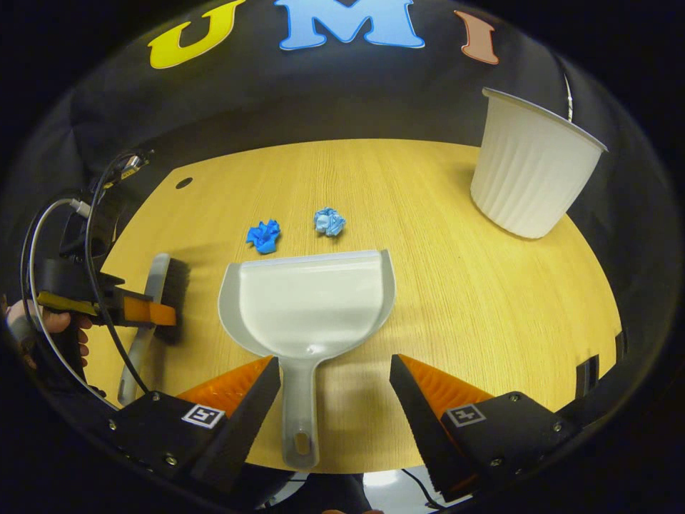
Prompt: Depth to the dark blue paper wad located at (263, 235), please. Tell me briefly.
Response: Depth: 11.6 in.

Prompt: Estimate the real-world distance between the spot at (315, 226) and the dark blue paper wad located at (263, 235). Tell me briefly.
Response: Straight line: 2.9 in.

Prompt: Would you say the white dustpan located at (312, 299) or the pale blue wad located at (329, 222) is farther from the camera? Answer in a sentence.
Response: The farther one is the pale blue wad.

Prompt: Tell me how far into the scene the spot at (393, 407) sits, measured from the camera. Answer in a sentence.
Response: It's roughly 7.0 in from the lens.

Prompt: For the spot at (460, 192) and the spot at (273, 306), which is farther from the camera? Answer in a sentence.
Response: My answer is the spot at (460, 192).

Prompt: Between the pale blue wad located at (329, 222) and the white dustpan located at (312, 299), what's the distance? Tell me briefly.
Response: Looks like 4.7 in.

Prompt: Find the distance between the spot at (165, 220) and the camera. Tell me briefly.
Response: About 14.3 in from the camera.

